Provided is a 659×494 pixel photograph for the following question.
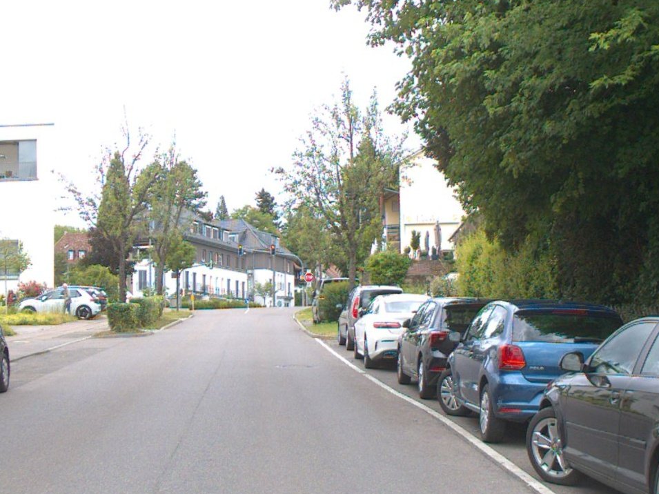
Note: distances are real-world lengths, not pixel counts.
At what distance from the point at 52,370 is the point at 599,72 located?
39.8 feet

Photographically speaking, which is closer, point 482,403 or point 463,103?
point 482,403

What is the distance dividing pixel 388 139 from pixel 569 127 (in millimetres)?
23715

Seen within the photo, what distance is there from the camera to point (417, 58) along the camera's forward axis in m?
17.0

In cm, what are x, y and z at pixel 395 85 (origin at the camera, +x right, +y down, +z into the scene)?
(115, -268, 1952)

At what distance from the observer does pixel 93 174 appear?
38.0m

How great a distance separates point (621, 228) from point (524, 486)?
11.6m

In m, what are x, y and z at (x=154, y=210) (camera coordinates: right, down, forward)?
(-8.64, -1.71, 54.77)

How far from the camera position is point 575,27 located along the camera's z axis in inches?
601

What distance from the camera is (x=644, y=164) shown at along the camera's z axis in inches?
631

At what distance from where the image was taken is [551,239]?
2247cm

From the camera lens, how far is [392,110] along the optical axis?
68.7 feet

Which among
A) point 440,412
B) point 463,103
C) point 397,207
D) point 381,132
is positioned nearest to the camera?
point 440,412

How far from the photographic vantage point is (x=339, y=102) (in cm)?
3914

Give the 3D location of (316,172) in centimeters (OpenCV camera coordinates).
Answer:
(-49, -256, 4023)

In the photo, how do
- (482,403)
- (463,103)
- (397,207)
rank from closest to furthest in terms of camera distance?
(482,403) < (463,103) < (397,207)

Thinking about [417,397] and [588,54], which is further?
[417,397]

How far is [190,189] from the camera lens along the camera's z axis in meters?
53.4

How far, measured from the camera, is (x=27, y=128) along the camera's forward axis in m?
69.6

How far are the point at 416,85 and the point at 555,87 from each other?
3669 mm

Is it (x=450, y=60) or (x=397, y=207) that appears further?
(x=397, y=207)

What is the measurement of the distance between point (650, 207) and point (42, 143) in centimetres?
5677

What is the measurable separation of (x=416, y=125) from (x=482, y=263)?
27.2 feet
